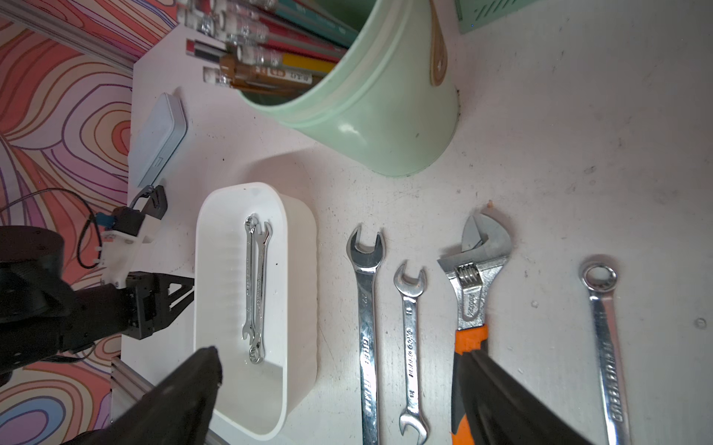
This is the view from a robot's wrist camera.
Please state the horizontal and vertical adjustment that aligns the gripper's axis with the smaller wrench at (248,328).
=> left 0.139 m / down 0.196 m
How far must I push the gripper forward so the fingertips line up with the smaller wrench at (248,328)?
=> 0.191 m
